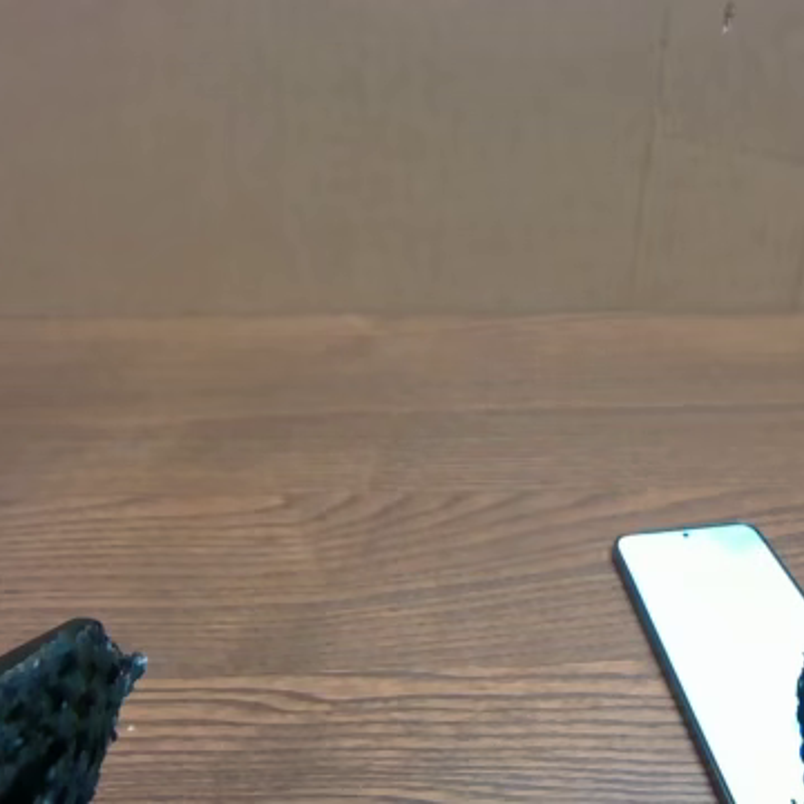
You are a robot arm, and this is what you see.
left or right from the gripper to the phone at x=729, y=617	right
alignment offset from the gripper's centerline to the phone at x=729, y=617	right: 11.4cm, down: 15.1cm
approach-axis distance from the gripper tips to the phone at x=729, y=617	17.2cm
